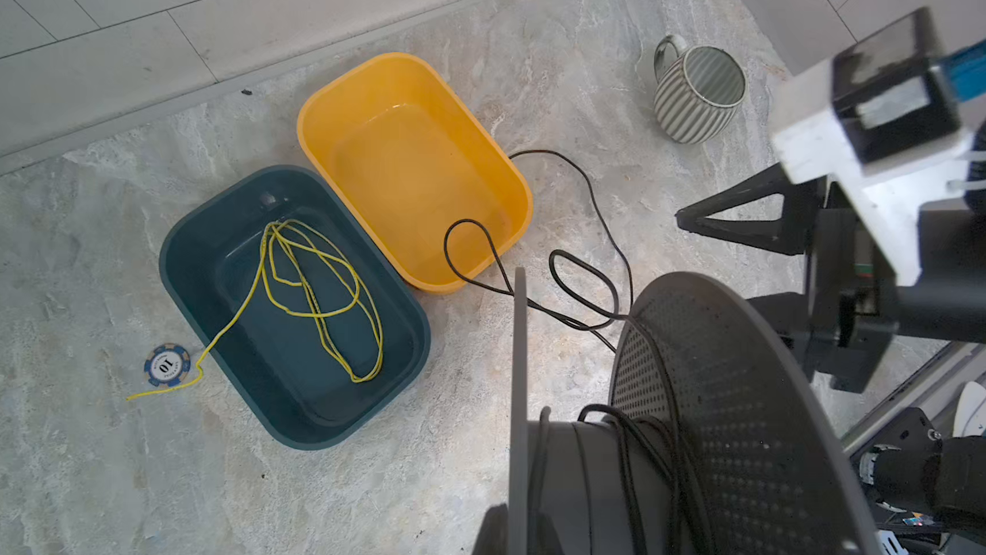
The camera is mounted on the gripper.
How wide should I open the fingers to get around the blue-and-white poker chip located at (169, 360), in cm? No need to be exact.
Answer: 4 cm
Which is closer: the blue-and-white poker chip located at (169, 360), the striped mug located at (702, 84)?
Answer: the blue-and-white poker chip
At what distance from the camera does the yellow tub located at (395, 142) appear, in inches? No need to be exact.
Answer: 18 in
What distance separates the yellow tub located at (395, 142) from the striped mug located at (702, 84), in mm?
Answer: 403 mm
